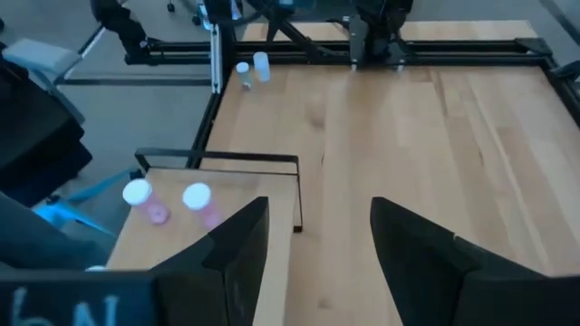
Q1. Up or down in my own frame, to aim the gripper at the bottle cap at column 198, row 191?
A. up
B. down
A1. B.

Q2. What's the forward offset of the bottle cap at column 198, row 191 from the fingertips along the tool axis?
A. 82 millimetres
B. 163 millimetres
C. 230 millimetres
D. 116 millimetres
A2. B.

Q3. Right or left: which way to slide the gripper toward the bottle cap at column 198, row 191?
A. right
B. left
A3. B.

